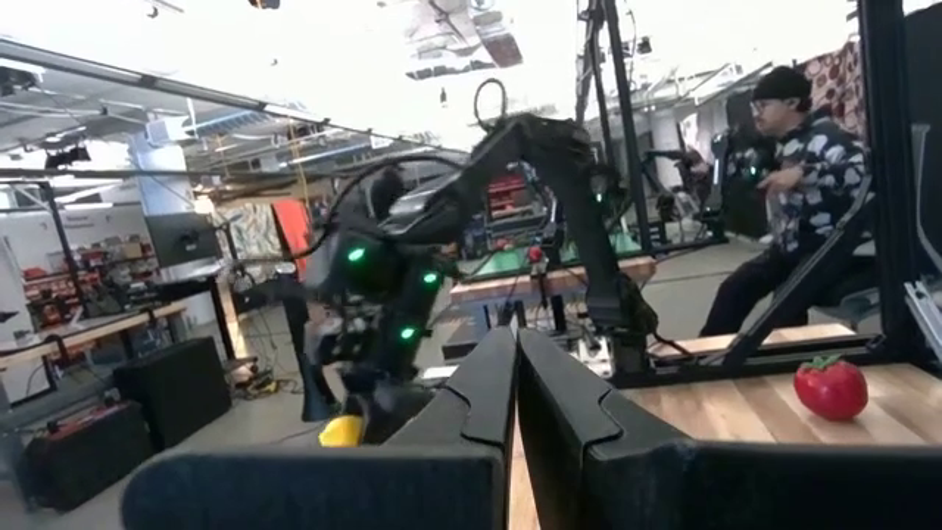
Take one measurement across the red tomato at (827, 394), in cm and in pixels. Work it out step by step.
Physical size ≈ 6.8 cm
Edges: (817, 414), (845, 362)
Size in the image = √((845 - 817)² + (414 - 362)²) = 59 px
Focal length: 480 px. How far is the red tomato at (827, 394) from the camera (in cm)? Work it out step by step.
Depth = focal length · physical size / size in the image = 480 · 6.8 / 59 = 55.3 cm
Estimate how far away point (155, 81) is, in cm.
391.0
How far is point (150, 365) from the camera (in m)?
2.947
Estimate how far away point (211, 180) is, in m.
4.959
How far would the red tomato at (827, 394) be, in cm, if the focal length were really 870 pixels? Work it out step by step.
Depth = focal length · physical size / size in the image = 870 · 6.8 / 59 = 100.3 cm
